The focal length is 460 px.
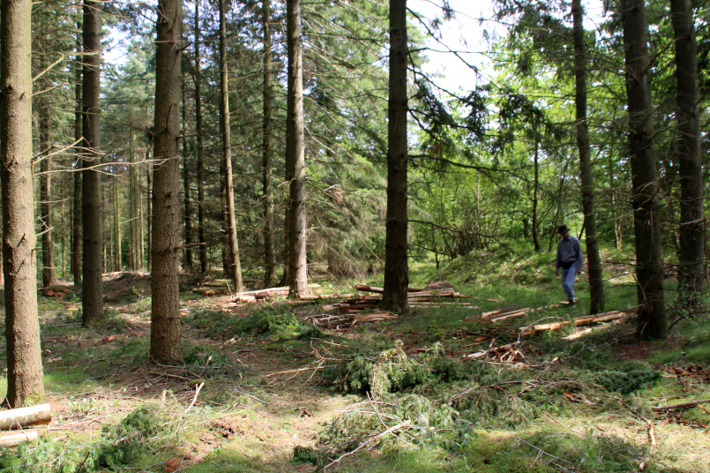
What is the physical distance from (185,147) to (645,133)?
19.0 m

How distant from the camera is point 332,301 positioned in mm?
13014

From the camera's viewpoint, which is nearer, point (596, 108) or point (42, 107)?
point (596, 108)

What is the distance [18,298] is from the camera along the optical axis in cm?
428

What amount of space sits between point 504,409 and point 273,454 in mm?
2359

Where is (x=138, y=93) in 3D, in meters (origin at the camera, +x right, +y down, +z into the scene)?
(-16.14, -10.58, 33.27)

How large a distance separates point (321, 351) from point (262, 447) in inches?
129

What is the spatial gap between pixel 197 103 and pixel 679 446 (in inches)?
768

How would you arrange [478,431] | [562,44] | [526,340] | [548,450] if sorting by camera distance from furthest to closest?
[562,44], [526,340], [478,431], [548,450]

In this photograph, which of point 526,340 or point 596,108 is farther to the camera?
point 596,108

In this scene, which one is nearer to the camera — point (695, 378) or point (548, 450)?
point (548, 450)

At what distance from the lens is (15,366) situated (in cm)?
432

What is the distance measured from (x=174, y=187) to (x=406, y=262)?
5870mm

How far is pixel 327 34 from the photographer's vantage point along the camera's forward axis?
14.1 metres

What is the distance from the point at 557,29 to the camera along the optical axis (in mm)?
9059

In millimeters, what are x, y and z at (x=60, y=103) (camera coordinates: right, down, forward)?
(-11290, -5083, 17028)

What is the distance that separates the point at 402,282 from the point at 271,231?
709cm

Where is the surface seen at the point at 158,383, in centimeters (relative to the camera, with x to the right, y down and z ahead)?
(-251, 187, 573)

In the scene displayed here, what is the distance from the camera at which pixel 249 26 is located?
1669 centimetres

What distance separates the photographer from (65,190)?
26982 mm

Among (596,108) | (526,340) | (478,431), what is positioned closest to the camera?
(478,431)

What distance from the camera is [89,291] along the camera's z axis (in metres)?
9.61

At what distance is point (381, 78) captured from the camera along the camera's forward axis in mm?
17268
